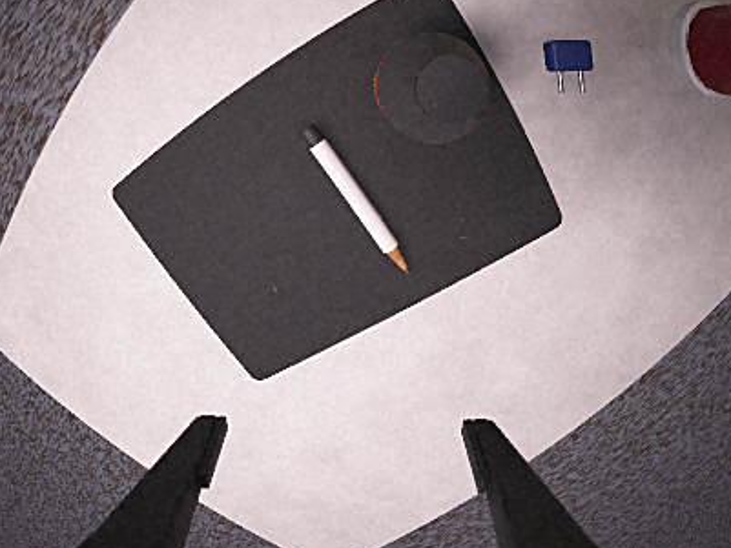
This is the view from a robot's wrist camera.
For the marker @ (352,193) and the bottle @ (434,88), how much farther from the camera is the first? About 6.6 inches.
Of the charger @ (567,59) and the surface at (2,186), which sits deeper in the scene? The surface at (2,186) is further.
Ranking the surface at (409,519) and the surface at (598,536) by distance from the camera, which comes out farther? The more distant is the surface at (598,536).
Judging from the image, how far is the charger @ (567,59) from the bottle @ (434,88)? I'd say 7.6 inches.
